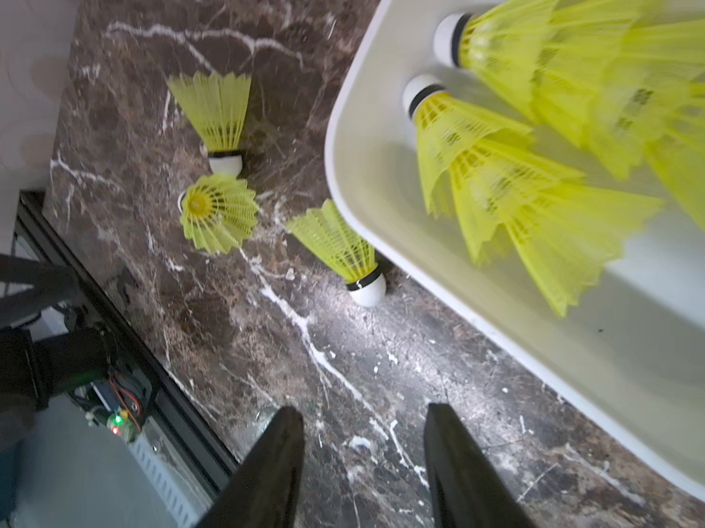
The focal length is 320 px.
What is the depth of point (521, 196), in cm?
15.6
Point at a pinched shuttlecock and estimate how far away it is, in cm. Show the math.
Location: (322, 229)
Edges: (306, 211), (384, 294)
Size in pixels = sqrt((384 - 306)^2 + (294 - 211)^2) = 114 px
Physical size: about 7.5 cm
Distance = focal length * physical size / size in pixels = 320 * 7.5 / 114 = 21.1 cm
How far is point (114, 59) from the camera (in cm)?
38.2
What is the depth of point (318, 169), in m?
0.261
